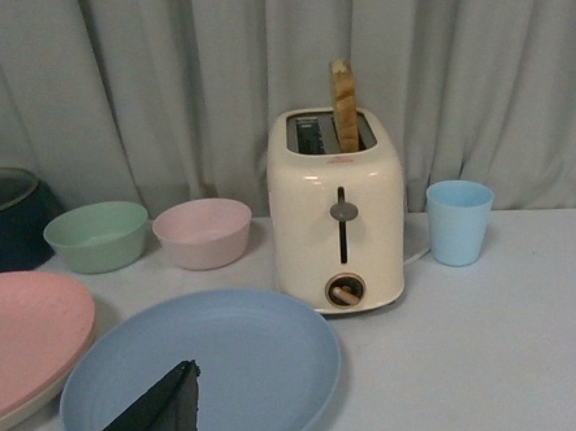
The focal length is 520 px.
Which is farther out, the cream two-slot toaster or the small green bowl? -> the small green bowl
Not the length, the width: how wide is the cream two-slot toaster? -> 12.5 cm
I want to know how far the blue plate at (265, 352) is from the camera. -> 48.2 cm
